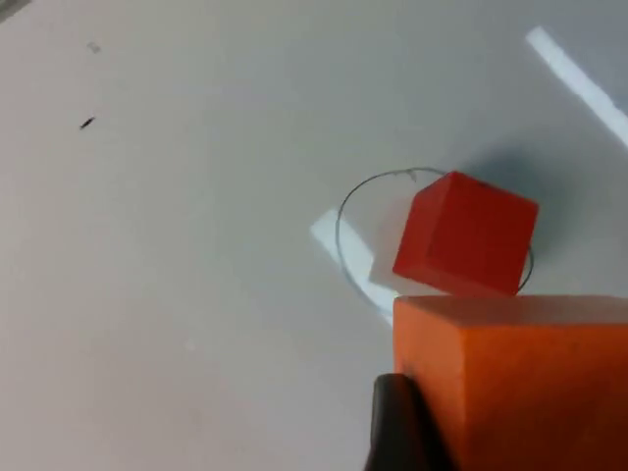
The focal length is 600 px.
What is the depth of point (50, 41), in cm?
33.5
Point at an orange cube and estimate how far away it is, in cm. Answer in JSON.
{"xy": [519, 383], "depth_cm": 9.0}
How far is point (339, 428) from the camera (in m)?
0.324
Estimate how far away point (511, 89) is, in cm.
38.1
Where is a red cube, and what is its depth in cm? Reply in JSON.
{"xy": [466, 236], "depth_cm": 29.4}
